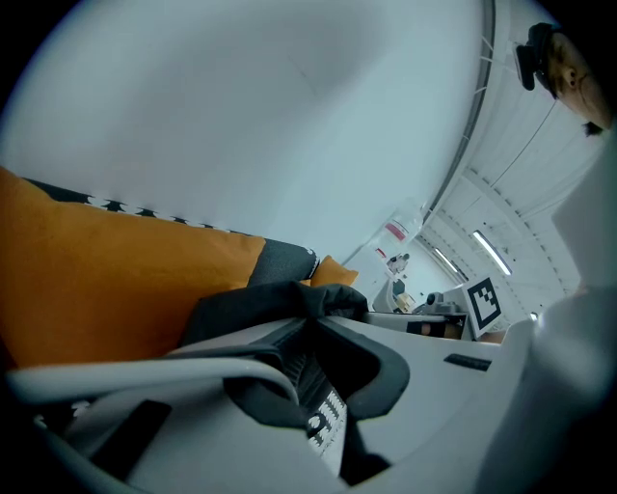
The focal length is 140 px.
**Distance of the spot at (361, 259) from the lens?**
I'd estimate 113.9 cm.

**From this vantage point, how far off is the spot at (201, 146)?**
Looks like 18.3 cm.

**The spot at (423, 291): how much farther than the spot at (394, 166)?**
By about 358.0 cm.

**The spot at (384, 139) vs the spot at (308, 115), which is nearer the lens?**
It's the spot at (308, 115).

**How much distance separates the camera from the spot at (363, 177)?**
About 53.6 cm from the camera.

